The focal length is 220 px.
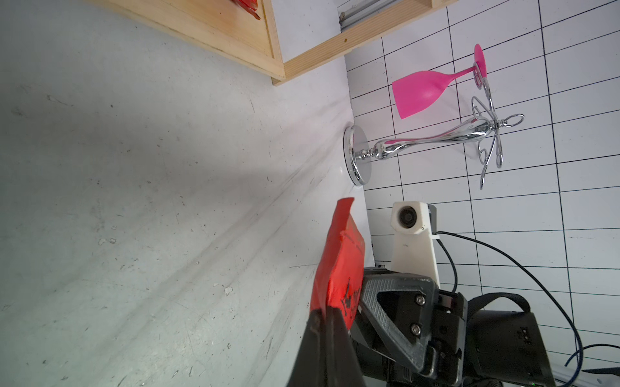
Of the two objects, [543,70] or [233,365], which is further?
[543,70]

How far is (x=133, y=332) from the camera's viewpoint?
148 mm

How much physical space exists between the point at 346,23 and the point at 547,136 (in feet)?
1.882

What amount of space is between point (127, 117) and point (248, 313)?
0.649 feet

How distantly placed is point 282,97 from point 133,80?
19.5cm

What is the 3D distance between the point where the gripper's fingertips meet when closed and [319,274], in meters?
0.017

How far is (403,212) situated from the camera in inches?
8.65

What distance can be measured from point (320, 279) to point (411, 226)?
14.5cm

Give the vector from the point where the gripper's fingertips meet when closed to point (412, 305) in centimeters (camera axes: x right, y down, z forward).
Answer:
(7.4, 3.3, 7.9)

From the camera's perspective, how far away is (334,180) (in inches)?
18.32

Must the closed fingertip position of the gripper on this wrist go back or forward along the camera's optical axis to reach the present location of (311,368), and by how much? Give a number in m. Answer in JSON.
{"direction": "back", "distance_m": 0.033}

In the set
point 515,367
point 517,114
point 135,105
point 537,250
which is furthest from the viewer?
point 537,250

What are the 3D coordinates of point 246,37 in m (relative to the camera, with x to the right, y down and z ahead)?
(-0.083, -0.165, 0.244)

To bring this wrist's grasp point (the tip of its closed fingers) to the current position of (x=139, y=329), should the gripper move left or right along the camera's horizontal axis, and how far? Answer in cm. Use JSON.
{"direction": "left", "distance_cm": 12.5}

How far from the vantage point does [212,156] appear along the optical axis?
0.707 ft

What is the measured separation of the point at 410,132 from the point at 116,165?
2.083 feet

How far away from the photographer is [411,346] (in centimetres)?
16.1

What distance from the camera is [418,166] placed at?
618 mm

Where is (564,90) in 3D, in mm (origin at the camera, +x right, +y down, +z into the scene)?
(523, -210, 465)

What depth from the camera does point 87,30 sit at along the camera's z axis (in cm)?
14.3

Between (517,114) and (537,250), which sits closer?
(517,114)

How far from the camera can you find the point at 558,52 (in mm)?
462

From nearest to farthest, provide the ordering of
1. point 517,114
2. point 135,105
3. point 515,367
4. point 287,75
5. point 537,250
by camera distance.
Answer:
point 135,105
point 515,367
point 287,75
point 517,114
point 537,250

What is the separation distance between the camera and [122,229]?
0.148 m

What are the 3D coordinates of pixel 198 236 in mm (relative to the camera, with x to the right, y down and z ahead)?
(-109, 35, 194)

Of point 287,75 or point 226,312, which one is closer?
point 226,312

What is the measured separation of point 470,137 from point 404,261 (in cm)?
37.7
